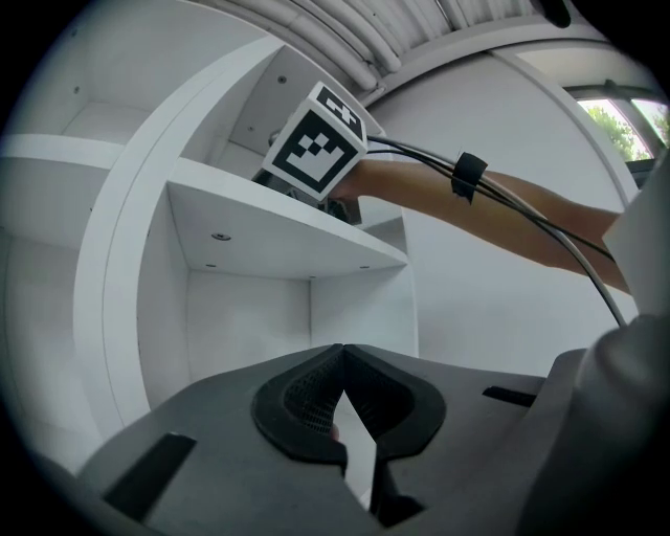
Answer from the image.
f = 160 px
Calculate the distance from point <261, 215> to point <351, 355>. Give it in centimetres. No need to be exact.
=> 10 cm
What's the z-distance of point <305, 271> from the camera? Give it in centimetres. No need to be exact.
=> 26 cm
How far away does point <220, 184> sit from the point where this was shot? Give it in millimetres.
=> 61 mm
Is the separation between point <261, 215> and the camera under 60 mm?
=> No
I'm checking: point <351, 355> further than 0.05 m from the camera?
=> Yes
